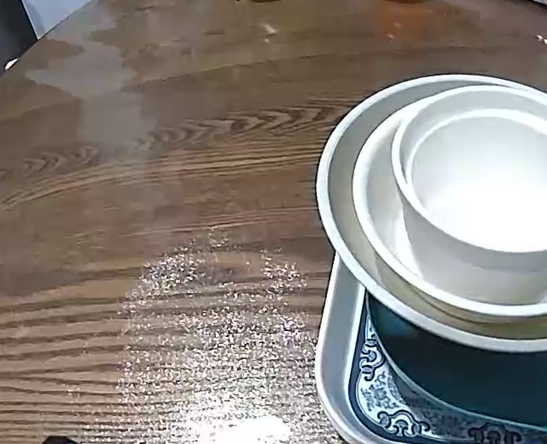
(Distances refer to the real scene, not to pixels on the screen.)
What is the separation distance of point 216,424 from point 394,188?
0.423 ft

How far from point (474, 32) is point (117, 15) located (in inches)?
15.28

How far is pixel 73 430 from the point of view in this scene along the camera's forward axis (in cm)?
22.7

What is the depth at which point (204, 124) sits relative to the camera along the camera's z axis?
1.221 ft

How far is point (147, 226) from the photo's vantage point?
312 millimetres

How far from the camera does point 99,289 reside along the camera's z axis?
0.28 m

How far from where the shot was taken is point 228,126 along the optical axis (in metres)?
0.37

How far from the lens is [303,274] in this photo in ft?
0.88

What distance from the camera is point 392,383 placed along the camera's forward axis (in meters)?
0.21

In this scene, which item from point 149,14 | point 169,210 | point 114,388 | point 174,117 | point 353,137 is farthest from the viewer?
point 149,14

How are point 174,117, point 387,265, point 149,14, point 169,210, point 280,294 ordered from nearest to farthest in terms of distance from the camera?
point 387,265 < point 280,294 < point 169,210 < point 174,117 < point 149,14

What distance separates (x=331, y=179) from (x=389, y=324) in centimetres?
6.4

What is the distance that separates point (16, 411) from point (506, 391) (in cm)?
24.0

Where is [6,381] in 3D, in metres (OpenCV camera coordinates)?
(-0.150, 0.083, 0.251)

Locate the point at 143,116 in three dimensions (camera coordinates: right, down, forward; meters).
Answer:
(-0.102, -0.084, 0.394)

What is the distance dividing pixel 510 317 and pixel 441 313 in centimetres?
2.4

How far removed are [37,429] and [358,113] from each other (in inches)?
8.55

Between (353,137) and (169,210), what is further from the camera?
(169,210)

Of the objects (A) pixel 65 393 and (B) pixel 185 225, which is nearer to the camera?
(A) pixel 65 393

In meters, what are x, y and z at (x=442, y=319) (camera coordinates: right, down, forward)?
(0.058, 0.032, 0.168)

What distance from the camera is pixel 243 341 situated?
0.811 ft

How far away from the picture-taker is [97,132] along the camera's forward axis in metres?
0.39

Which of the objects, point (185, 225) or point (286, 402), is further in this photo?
point (185, 225)
